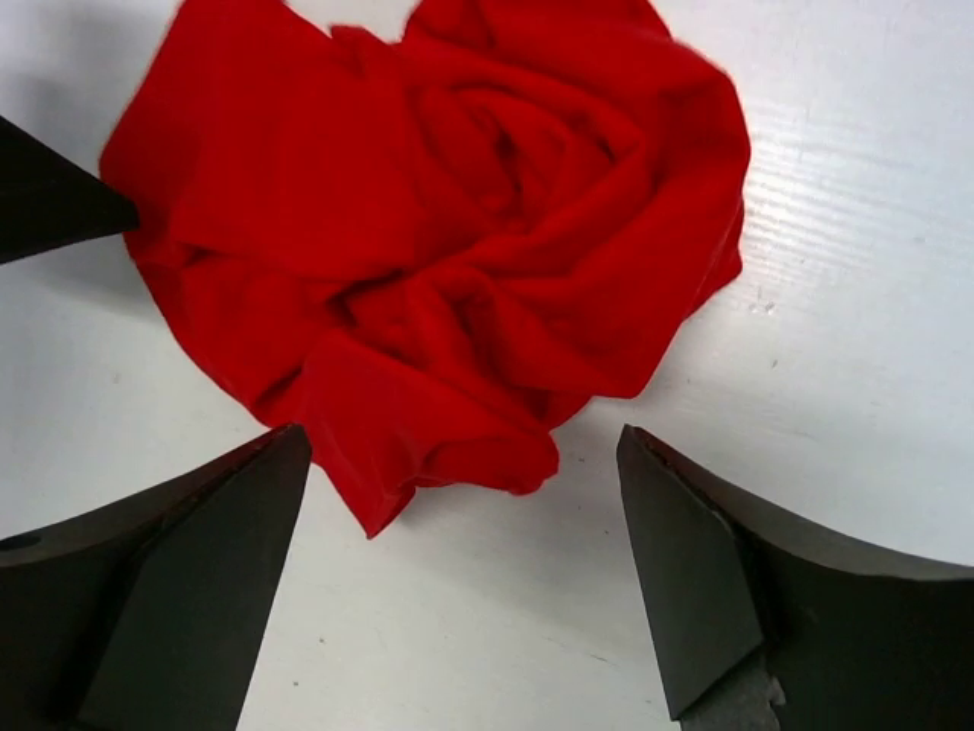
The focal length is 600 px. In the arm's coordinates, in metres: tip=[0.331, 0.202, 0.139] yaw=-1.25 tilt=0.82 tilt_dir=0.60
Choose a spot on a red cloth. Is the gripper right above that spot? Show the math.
Red cloth: at (448, 235)
Going straight down, the gripper lands at: (484, 426)
Gap right in the image ≈ -0.028 m
Gap up in the image ≈ 0.059 m
Image right, in the arm's axes = (cos(yaw), sin(yaw)) = (cos(-1.25), sin(-1.25)) = (0.315, -0.949)
Image up, in the arm's axes = (-sin(yaw), cos(yaw)) = (0.949, 0.315)
Move = gap right · image right + gap up · image up = -0.028 · (0.315, -0.949) + 0.059 · (0.949, 0.315) = (0.047, 0.045) m
New position = tip + move = (0.331, 0.202) + (0.047, 0.045) = (0.378, 0.247) m
Length of the move = √(0.047² + 0.045²) = 0.065 m
Lined up (within 0.02 m)? 0.065 ≥ 0.02, so no
